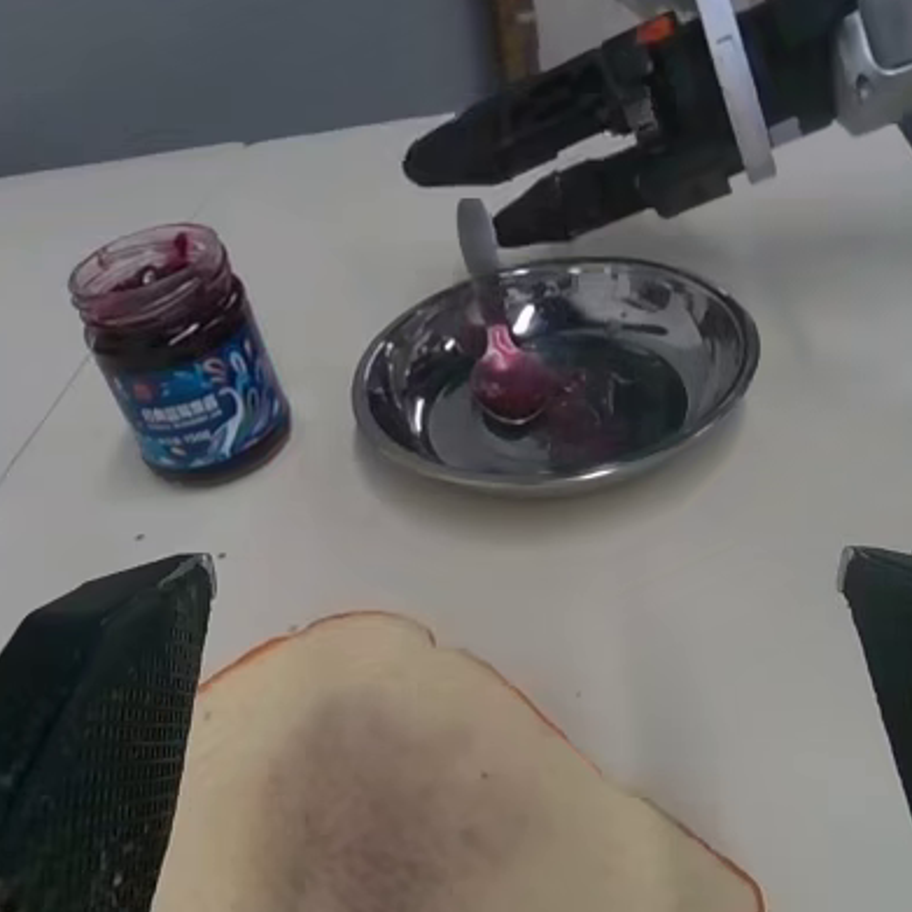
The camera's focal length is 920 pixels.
Does the jam at column 162, row 299 fit in 0.08 meters of space side to side?
1: No
2: Yes

2

How long is the jam at column 162, row 299 in actual size?
1: 0.180 meters
2: 0.128 meters
3: 0.091 meters
4: 0.254 meters

3

Compute the depth of the jam at column 162, row 299 in camera coordinates.
1: 0.542 meters
2: 0.296 meters
3: 0.162 meters

2

The bread slice at column 404, row 871 or the spoon at column 509, row 379: which one is nearer the camera?
1: the bread slice
2: the spoon

1

If you measured straight from the jam at column 162, row 299 to the bread slice at column 404, row 871 with a ruler, what would you get?
1: 0.195 meters
2: 0.332 meters

1

